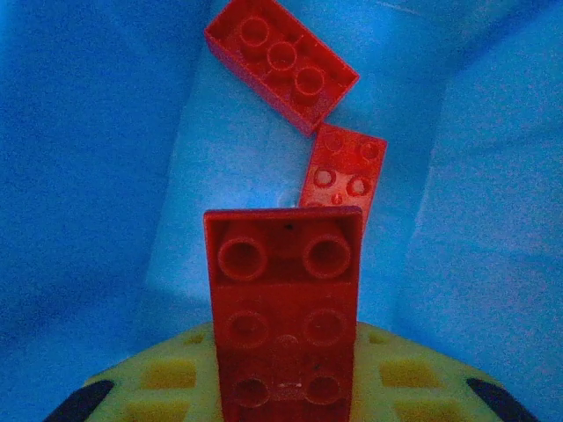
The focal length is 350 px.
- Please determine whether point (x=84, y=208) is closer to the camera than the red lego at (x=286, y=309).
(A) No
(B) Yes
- (A) No
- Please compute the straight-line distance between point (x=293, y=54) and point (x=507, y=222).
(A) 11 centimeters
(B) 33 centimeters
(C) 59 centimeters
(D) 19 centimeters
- (A) 11 centimeters
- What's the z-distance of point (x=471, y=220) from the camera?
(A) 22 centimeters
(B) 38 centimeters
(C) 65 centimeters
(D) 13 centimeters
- (D) 13 centimeters
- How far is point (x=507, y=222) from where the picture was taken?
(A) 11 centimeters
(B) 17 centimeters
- (A) 11 centimeters
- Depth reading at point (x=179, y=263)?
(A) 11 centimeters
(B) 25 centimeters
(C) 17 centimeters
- (C) 17 centimeters
